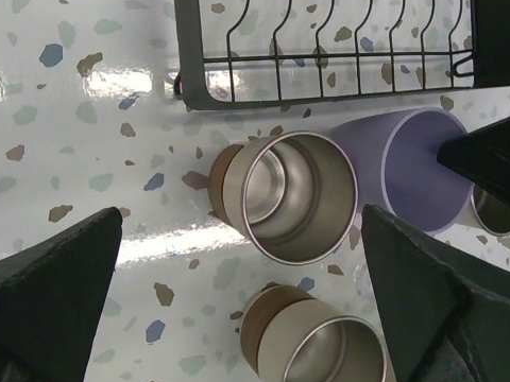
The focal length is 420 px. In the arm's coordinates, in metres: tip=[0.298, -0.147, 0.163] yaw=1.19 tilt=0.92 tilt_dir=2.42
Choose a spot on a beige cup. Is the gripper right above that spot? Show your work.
Beige cup: pixel (285, 188)
Going straight down, the gripper lands at: (162, 179)
Offset right in the picture ~ 0.087 m
Offset up in the picture ~ -0.007 m
Picture right, in the arm's axes = (cos(yaw), sin(yaw)) = (cos(1.19), sin(1.19)) = (0.372, 0.928)
Picture up, in the arm's axes = (-sin(yaw), cos(yaw)) = (-0.928, 0.372)
Move = offset right * picture right + offset up * picture up = 0.087 * (0.372, 0.928) + (-0.007) * (-0.928, 0.372) = (0.039, 0.078) m
Target = tip + move = (0.298, -0.147) + (0.039, 0.078) = (0.337, -0.069) m
Length of the move = sqrt(0.039**2 + 0.078**2) = 0.087 m
Lined up (within 0.02 m)? 0.087 >= 0.02, so no
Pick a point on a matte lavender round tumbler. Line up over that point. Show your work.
Matte lavender round tumbler: pixel (372, 142)
Going straight down, the gripper lands at: (162, 179)
Offset right in the picture ~ 0.109 m
Offset up in the picture ~ 0.026 m
Picture right, in the arm's axes = (cos(yaw), sin(yaw)) = (cos(1.19), sin(1.19)) = (0.372, 0.928)
Picture up, in the arm's axes = (-sin(yaw), cos(yaw)) = (-0.928, 0.372)
Move = offset right * picture right + offset up * picture up = 0.109 * (0.372, 0.928) + 0.026 * (-0.928, 0.372) = (0.016, 0.111) m
Target = tip + move = (0.298, -0.147) + (0.016, 0.111) = (0.314, -0.036) m
Length of the move = sqrt(0.016**2 + 0.111**2) = 0.112 m
Already lined up (within 0.02 m)? 0.112 >= 0.02, so no
